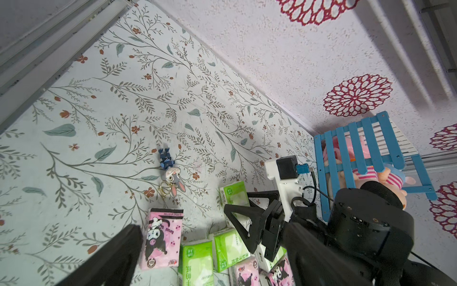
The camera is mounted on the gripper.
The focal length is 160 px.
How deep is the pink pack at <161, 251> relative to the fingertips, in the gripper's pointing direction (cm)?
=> 7.7cm
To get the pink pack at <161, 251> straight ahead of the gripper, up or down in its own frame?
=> down
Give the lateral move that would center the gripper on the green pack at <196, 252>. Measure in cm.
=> left 3.4cm
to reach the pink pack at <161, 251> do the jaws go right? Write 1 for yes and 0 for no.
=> 0
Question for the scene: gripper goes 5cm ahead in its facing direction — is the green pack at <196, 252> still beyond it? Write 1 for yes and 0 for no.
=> 1
